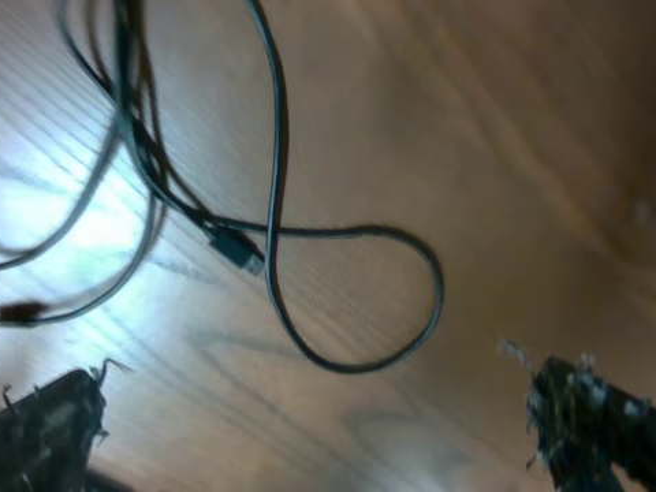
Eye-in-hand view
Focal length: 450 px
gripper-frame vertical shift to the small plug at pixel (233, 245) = Down: 2.0 inches.
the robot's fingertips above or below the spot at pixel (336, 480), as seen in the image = Above.
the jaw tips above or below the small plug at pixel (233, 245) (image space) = Below.
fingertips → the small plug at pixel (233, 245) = 8.1 inches.
